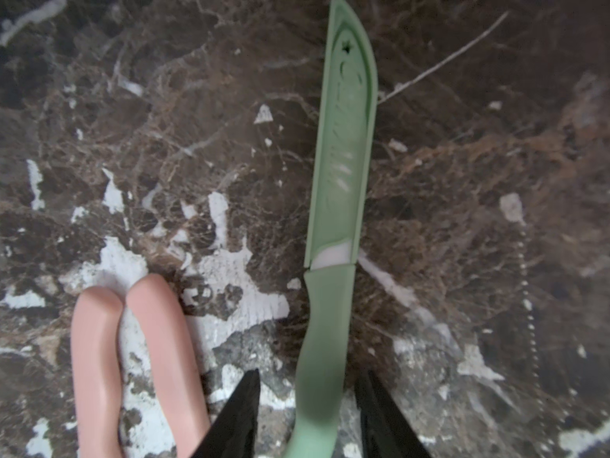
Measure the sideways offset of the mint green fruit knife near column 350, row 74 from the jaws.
1.4 cm to the right
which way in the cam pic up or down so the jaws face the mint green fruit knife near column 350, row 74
up
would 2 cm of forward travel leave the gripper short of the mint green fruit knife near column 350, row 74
yep
